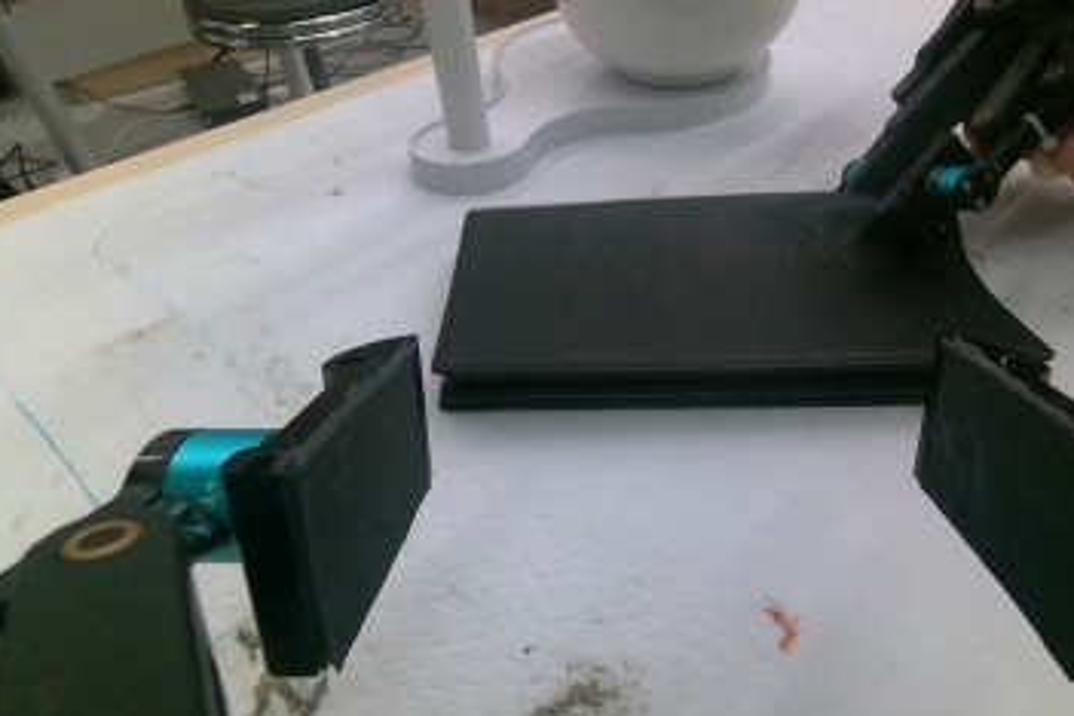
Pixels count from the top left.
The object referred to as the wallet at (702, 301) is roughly 184 mm long.
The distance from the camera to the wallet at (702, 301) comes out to 222 mm.
